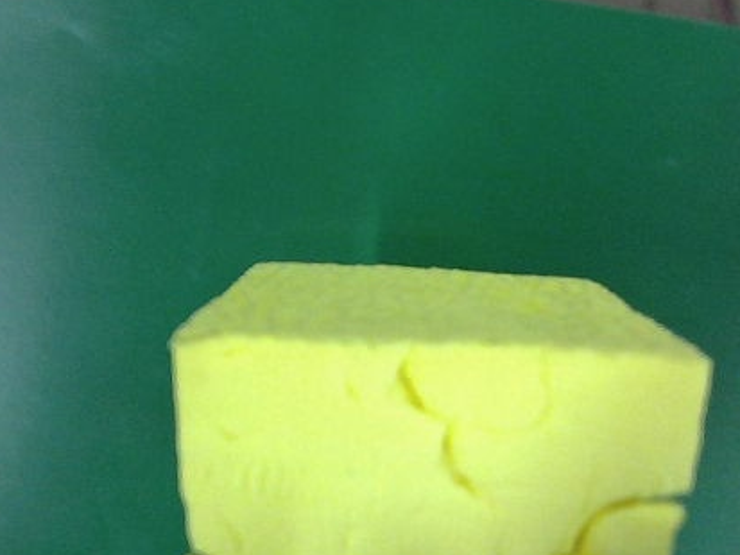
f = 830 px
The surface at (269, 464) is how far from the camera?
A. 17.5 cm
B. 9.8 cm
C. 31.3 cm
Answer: B
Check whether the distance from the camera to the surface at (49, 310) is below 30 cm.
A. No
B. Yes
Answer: B
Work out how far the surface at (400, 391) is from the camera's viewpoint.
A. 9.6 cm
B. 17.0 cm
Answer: A
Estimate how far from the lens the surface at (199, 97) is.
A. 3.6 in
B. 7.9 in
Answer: B
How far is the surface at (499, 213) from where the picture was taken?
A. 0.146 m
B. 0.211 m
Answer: B
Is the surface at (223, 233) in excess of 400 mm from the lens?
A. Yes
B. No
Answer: B
